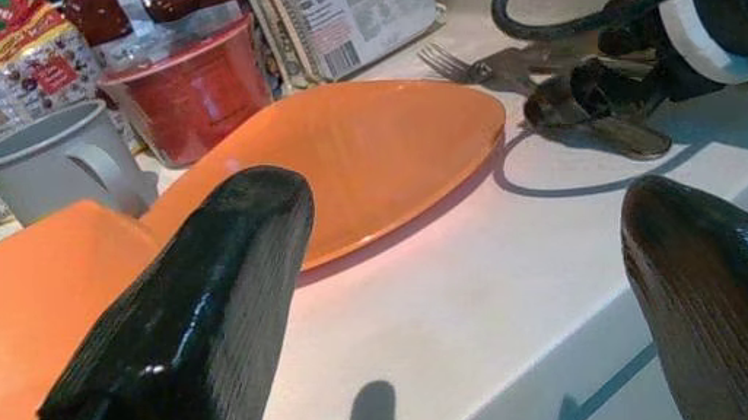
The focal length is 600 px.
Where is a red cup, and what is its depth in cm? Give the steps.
Position in the image: (185, 102)
Edge pixels: (133, 124), (261, 71)
Apparent span = √((261 − 133)² + (124 − 71)²) = 139 px
True span ≈ 10.1 cm
Distance from the camera = focal length × true span ÷ apparent span = 600 × 10.1 ÷ 139 = 43.6 cm
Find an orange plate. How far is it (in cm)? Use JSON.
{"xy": [79, 248], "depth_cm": 26.8}
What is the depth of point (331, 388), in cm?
20.8
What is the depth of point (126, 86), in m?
0.409
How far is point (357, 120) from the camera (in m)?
0.405
